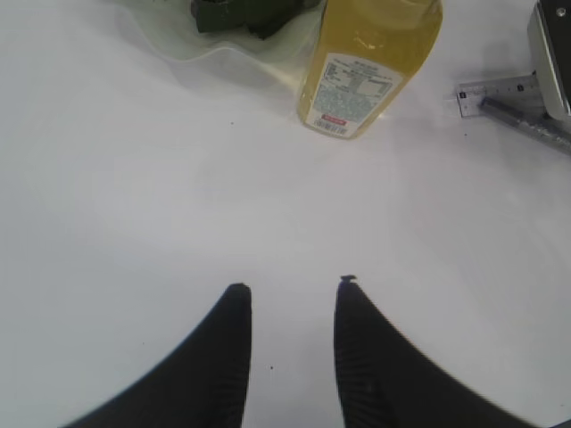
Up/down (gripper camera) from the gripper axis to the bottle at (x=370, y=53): up
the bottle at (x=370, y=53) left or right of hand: right
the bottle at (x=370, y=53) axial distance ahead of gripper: 13.4 centimetres
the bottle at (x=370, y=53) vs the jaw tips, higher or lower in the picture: higher
